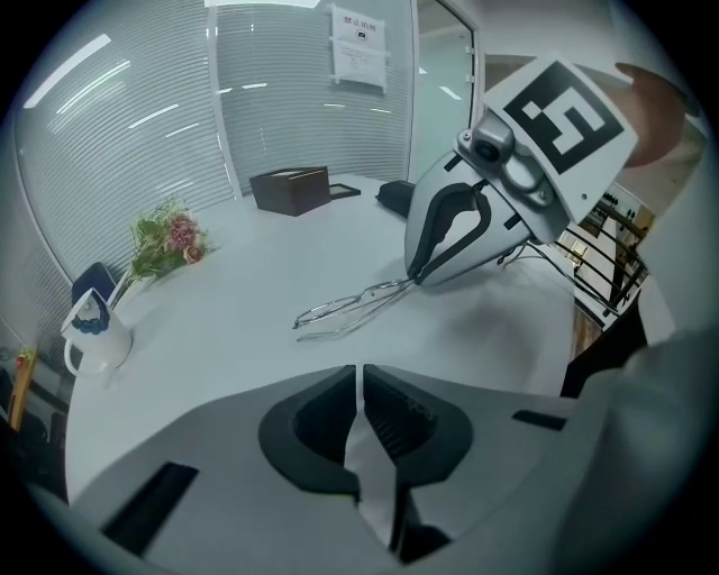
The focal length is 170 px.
Prompt: Verify: pixel 452,399 has smaller depth from the camera than the brown box located at 291,189. Yes or no?
Response: Yes

Prompt: Verify: pixel 297,200 has smaller depth from the camera than pixel 326,191. Yes or no?
Response: Yes

Prompt: Verify: pixel 361,146 has smaller depth from the camera than pixel 352,303. Yes or no?
Response: No

Prompt: Verify: pixel 382,138 has smaller depth from the camera than pixel 472,217. Yes or no?
Response: No

